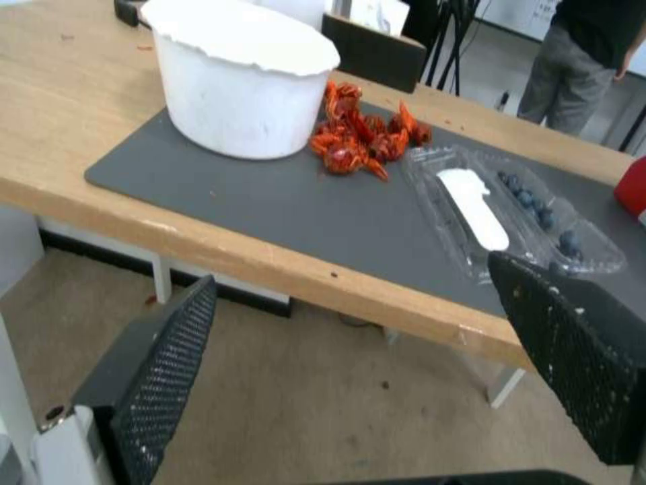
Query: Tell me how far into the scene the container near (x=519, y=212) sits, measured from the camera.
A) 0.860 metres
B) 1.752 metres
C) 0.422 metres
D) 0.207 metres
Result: C
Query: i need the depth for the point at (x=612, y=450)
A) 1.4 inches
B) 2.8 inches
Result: B
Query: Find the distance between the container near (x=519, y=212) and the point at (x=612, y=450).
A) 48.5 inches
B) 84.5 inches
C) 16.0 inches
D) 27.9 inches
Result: C
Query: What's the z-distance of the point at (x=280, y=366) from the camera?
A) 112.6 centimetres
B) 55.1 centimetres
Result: A
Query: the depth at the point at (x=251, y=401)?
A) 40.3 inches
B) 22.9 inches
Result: A
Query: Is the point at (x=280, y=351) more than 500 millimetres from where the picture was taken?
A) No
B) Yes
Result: B
